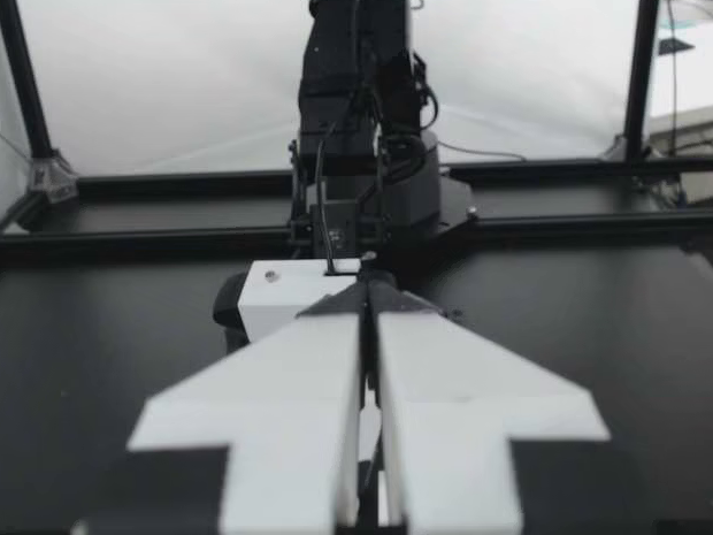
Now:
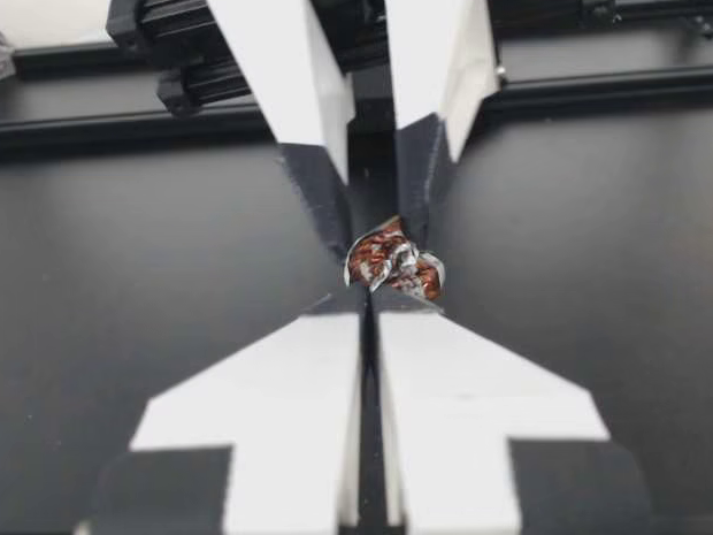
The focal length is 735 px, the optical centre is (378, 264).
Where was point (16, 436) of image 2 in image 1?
[91, 460]
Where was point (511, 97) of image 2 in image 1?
[481, 229]
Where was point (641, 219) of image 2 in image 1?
[578, 323]
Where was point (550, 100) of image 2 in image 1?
[513, 235]
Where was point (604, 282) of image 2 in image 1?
[546, 367]
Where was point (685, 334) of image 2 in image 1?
[605, 404]
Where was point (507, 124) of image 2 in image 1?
[479, 251]
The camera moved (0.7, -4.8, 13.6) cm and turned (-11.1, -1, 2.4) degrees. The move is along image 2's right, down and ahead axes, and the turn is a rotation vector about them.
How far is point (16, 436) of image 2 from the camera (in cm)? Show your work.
In image 1: (91, 460)
Lens distortion: small
Corrected for the turn = (91, 460) rotated by (11.1, 1, -2.4) degrees = (120, 323)
Parallax in y = 323 - 436 = -113 px
Pixels from centre = 323 - 264 = 59 px
Depth = (focal length * move down - pixels from centre * move ahead) / parallax = (735 * (-4.8) - 59 * 13.6) / (-113) = (-3528 - 802.4) / (-113) = -4330.4 / (-113) = 38.3 cm
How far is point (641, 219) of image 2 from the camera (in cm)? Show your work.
In image 1: (578, 323)
Lens distortion: small
Corrected for the turn = (578, 323) rotated by (11.1, 1, -2.4) degrees = (592, 171)
Parallax in x = 592 - 641 = -49 px
Pixels from centre = 592 - 378 = 214 px
Depth = (focal length * move right - pixels from centre * move ahead) / parallax = (735 * 0.7 - 214 * 13.6) / (-49) = (514.5 - 2910.4) / (-49) = -2395.9 / (-49) = 48.9 cm
